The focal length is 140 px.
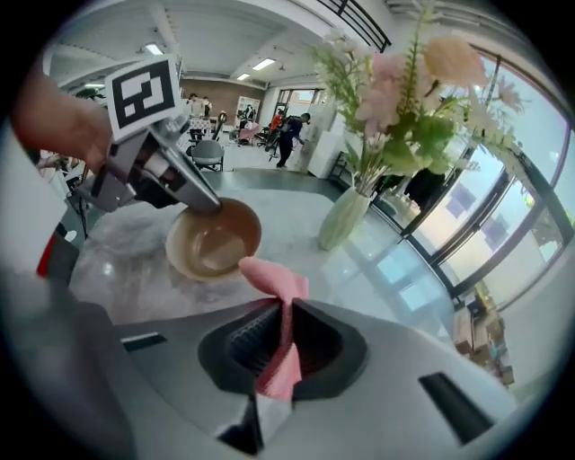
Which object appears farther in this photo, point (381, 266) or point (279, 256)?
point (381, 266)

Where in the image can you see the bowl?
[214, 241]

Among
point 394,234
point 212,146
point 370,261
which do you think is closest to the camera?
point 370,261

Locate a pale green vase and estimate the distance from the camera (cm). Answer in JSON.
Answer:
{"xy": [344, 218], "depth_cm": 19.5}

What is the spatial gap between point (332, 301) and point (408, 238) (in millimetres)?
3021

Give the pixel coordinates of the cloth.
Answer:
(274,280)

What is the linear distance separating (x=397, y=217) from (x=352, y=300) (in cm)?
308.9

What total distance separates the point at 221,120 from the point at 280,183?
1.535 meters

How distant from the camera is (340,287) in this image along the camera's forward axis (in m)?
0.210

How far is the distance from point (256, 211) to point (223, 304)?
189mm

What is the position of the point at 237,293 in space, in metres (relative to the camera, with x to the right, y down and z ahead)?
(-0.068, 0.084, 0.166)

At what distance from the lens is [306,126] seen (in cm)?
296.1

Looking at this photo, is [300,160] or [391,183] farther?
[300,160]

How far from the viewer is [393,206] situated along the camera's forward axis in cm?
239.1

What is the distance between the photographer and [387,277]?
260 millimetres

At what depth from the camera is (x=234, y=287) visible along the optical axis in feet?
0.558

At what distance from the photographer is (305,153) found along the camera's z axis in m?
3.231

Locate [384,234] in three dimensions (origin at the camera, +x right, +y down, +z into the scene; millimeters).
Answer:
(1655, 70, 2021)

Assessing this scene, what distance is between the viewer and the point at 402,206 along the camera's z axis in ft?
7.299

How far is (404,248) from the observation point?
193.6 cm
